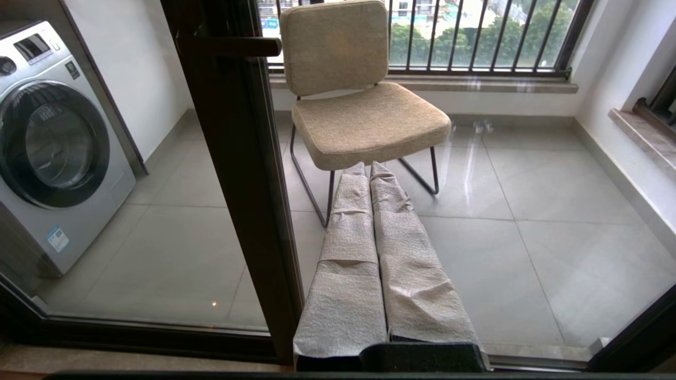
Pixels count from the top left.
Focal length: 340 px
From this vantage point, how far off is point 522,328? 3.8 feet
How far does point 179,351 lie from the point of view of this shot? 3.6 feet
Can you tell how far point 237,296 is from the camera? 4.1 feet
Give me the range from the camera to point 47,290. 4.3 feet
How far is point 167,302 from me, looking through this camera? 4.2 feet
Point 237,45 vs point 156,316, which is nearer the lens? Point 237,45
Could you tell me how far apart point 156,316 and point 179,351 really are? 0.7 feet
